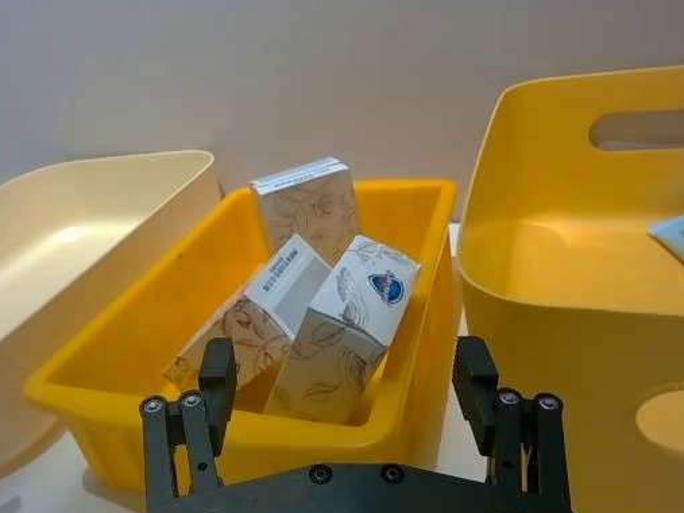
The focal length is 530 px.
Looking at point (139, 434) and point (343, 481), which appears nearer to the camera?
point (343, 481)

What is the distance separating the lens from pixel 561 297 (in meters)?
0.359

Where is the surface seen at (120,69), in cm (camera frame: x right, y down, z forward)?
(-21.4, -18.1, 49.8)

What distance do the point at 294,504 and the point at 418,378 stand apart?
151 millimetres

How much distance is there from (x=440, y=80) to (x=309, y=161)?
0.454 ft

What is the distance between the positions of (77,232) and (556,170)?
1.608 ft

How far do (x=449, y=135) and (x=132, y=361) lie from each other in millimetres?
297

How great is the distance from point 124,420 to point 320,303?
0.096m

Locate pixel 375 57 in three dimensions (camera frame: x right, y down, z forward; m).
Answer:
(0.027, -0.159, 0.423)

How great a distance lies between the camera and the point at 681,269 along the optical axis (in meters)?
0.361

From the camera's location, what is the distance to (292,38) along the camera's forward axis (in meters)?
0.434

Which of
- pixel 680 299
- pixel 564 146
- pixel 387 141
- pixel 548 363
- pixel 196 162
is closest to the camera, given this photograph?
pixel 548 363

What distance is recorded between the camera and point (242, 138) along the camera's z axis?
1.634 feet

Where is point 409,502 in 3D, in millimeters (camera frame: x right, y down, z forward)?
(14, 53, 116)

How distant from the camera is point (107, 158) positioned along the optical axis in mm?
548

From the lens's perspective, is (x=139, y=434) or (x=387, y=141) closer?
(x=139, y=434)

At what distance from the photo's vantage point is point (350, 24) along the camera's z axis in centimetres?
41.5

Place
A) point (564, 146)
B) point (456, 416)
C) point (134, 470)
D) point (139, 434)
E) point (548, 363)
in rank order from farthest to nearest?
point (564, 146) > point (456, 416) > point (134, 470) > point (139, 434) > point (548, 363)

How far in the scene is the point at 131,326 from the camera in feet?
1.002

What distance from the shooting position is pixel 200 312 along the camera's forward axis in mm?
369

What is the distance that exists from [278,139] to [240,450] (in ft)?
1.125

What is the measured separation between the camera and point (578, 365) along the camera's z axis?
17.0 centimetres

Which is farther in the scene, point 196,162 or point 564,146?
point 196,162
